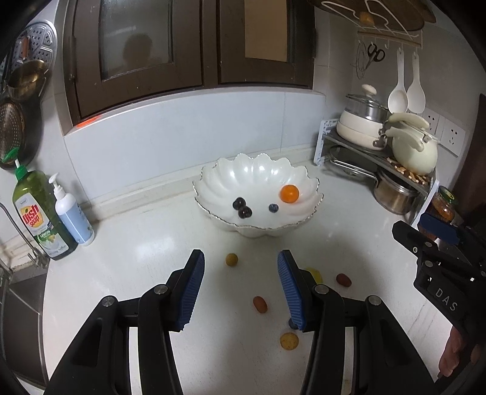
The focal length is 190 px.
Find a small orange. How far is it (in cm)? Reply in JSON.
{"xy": [289, 194], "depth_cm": 42.0}
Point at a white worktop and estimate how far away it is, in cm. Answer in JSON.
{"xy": [137, 273], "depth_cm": 29.4}
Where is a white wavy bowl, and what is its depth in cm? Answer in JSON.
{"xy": [213, 179], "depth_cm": 45.6}
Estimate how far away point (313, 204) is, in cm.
36.8
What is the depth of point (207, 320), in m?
0.240
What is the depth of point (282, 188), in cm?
43.4
